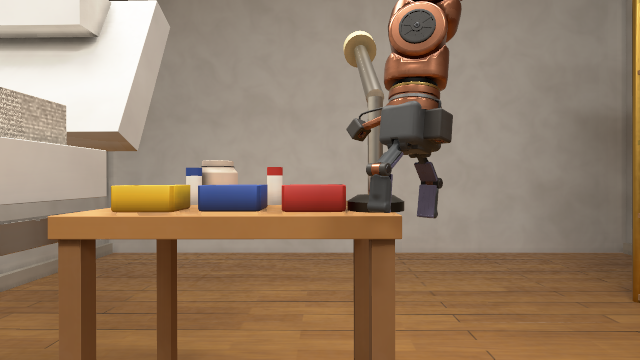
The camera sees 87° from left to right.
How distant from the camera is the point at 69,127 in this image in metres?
1.109

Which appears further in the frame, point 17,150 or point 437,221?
point 437,221

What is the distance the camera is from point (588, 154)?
4164mm

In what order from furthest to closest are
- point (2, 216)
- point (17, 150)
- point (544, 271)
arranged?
point (544, 271), point (2, 216), point (17, 150)

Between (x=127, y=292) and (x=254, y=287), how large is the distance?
1011 mm

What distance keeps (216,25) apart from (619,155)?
521.7 cm

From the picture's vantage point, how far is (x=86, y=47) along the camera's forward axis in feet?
4.126

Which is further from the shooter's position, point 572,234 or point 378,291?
point 572,234

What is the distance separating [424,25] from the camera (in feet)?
1.301

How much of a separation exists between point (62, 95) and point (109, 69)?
0.175 meters

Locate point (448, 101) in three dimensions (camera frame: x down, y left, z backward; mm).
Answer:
(-968, -1585, -4190)

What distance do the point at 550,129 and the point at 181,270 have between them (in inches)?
179.19

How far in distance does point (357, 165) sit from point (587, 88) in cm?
296.7

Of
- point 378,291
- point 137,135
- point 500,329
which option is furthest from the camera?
point 500,329

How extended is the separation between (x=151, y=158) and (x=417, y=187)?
3.334 metres

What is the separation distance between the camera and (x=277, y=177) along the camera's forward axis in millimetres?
804

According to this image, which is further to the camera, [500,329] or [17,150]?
[500,329]

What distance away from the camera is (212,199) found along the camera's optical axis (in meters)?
0.636

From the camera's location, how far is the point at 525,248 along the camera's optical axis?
4.180 m

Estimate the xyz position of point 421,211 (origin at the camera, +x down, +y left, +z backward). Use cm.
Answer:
(4.3, -13.7, -45.9)

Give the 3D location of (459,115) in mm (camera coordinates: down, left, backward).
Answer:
(-795, -1720, -4189)

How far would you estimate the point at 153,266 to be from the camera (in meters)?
3.567

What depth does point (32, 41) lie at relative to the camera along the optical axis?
4.184ft
